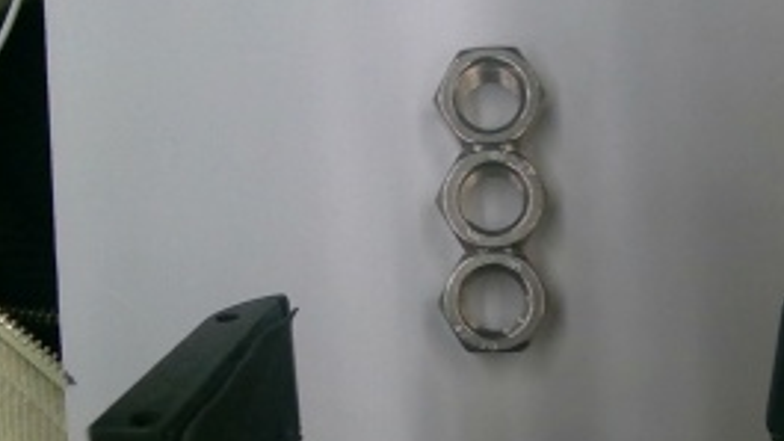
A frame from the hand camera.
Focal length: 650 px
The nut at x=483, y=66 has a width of 21 millimeters.
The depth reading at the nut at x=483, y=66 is 136 millimeters.
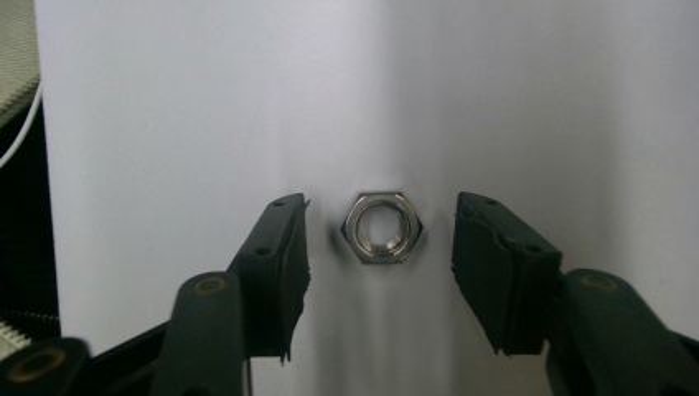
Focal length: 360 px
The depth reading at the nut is 108 millimeters.
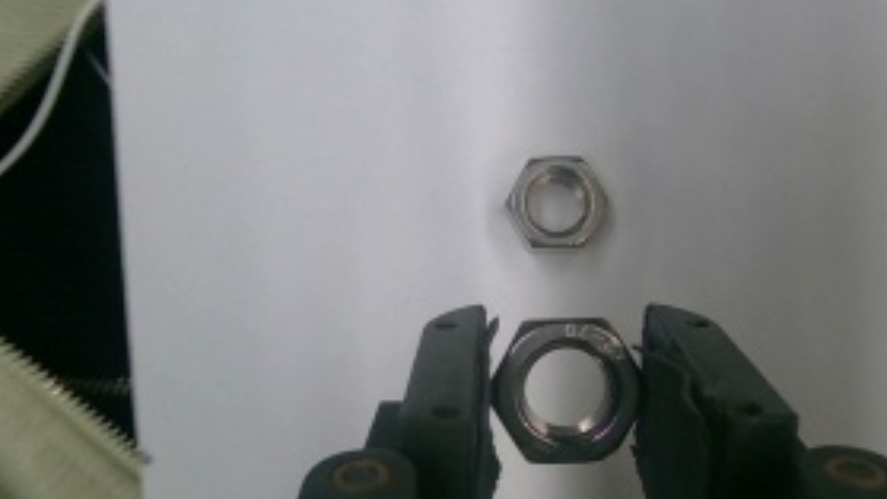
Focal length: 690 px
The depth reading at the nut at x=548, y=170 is 159 millimeters.
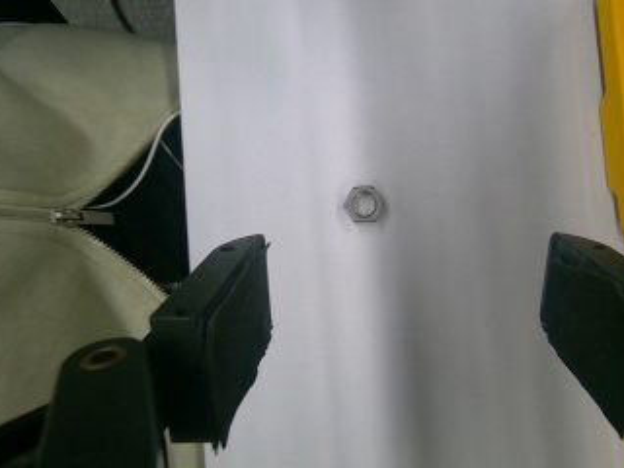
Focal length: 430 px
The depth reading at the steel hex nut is 251 millimeters.
